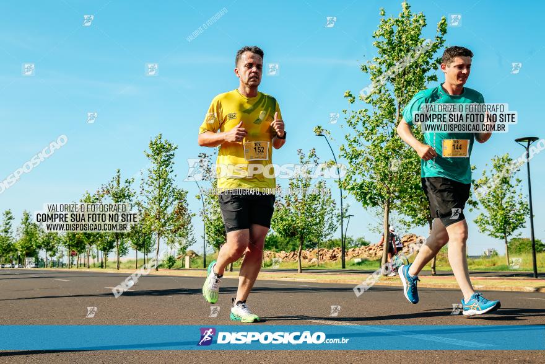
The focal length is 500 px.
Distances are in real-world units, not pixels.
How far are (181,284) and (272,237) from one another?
63396mm

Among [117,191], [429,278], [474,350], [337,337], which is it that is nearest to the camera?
[474,350]

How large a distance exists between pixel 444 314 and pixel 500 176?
90.2 ft

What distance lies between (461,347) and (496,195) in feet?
101

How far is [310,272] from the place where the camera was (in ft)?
99.5

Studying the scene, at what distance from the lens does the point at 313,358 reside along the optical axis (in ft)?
10.6

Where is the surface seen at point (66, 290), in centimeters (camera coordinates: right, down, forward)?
(-513, 270, 1240)

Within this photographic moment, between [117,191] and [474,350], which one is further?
[117,191]

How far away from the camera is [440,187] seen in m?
4.83

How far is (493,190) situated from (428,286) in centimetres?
1968

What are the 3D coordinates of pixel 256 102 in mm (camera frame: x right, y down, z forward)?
(-148, -747, 4656)

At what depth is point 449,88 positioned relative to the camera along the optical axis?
198 inches

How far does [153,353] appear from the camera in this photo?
350cm

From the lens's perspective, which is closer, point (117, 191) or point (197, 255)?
point (117, 191)

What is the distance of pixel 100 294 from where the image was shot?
1055 centimetres

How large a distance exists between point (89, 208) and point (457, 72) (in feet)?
170

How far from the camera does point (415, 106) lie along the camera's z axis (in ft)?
16.5

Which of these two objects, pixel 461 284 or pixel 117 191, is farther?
pixel 117 191

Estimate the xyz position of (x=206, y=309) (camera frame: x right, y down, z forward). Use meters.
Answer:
(-0.86, 1.67, 6.53)

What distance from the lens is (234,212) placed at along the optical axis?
4383 mm

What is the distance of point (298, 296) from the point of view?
884cm

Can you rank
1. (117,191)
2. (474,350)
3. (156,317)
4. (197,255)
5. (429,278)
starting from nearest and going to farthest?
(474,350), (156,317), (429,278), (117,191), (197,255)

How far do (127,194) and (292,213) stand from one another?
19.0m
